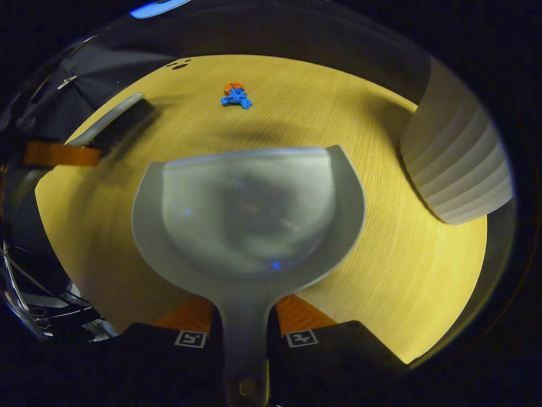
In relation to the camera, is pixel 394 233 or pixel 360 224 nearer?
pixel 360 224

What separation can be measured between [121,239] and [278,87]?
0.376m

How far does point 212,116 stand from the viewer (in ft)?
0.781

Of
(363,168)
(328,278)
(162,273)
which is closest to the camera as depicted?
(162,273)

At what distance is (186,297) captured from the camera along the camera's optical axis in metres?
0.140

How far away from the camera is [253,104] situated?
25.1 cm

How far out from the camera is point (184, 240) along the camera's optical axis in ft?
0.497

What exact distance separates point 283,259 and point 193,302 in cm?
8.4

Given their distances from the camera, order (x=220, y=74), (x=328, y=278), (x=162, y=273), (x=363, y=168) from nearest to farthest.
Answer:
(x=162, y=273) → (x=328, y=278) → (x=363, y=168) → (x=220, y=74)

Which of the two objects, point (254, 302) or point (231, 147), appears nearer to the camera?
point (254, 302)

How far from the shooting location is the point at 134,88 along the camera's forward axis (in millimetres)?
316

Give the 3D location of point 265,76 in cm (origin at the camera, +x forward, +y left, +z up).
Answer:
(29.8, -0.3, 31.1)

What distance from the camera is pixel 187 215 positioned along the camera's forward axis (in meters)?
0.161

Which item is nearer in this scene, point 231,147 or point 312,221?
point 312,221

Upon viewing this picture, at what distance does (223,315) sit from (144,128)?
334mm

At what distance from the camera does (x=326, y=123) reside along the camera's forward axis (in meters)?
0.234

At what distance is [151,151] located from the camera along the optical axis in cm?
21.2

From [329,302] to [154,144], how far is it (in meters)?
0.317

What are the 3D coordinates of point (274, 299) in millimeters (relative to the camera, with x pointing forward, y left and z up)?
(107, -5, -73)

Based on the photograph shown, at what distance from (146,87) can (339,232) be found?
1.907 ft

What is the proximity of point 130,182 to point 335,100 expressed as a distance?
36.6 cm

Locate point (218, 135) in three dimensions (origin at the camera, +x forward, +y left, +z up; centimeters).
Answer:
(22.1, 6.7, 10.5)

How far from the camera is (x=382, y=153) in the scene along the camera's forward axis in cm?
21.4
